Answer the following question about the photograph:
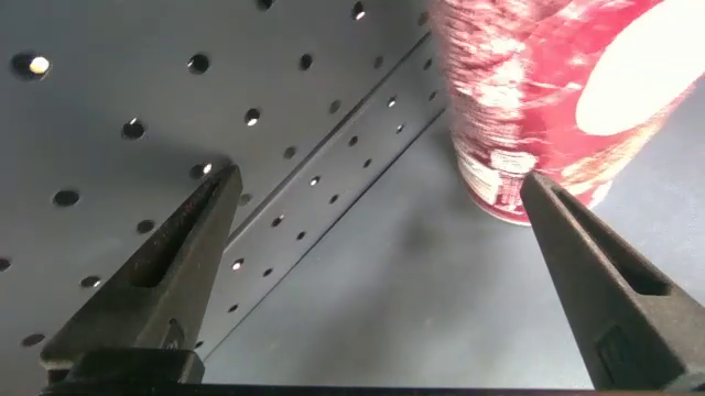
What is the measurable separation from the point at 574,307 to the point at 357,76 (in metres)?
0.120

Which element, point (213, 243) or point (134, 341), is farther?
point (213, 243)

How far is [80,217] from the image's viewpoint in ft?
0.371

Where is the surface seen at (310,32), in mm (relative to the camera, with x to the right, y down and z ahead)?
(-15, -61, 128)

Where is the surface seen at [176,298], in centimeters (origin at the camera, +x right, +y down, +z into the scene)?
(-3.9, 2.2, 8.1)

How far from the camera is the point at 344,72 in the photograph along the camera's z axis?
0.152 metres

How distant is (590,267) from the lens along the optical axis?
3.47 inches

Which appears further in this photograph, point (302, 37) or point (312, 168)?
point (312, 168)

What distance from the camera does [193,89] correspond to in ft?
0.366

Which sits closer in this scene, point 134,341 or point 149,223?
point 134,341

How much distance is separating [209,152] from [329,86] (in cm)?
5.6

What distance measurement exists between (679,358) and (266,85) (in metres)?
0.131

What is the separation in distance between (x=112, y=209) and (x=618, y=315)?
0.146m

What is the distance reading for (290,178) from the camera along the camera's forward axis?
0.561ft

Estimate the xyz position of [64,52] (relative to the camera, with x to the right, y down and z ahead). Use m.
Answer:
(-0.068, -0.036, 0.084)

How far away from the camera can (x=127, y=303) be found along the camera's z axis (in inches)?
2.85

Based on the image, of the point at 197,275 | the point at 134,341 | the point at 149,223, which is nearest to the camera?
the point at 134,341

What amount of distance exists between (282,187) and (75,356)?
0.376 ft

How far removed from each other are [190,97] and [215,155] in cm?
2.6

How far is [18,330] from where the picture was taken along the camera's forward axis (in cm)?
12.3

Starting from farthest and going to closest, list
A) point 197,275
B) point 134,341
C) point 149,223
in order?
point 149,223 → point 197,275 → point 134,341

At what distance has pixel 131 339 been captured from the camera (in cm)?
6.6

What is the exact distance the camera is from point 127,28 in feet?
0.294
